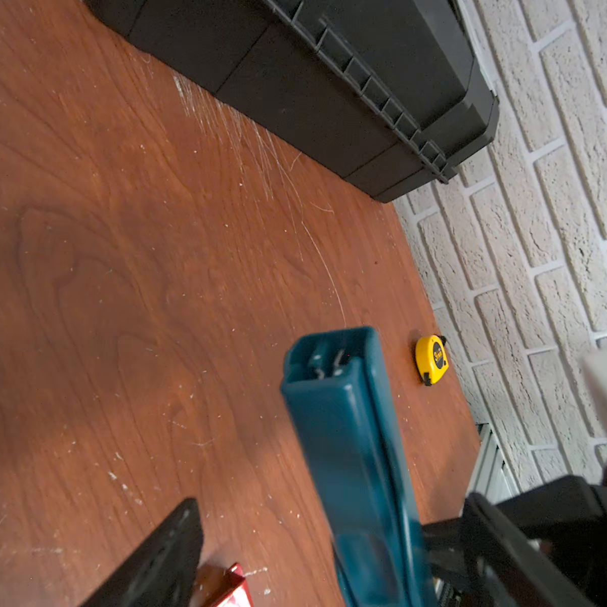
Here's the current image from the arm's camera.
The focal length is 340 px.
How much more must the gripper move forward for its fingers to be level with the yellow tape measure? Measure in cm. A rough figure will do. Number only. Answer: 31
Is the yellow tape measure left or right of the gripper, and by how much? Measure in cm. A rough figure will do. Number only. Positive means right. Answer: 13
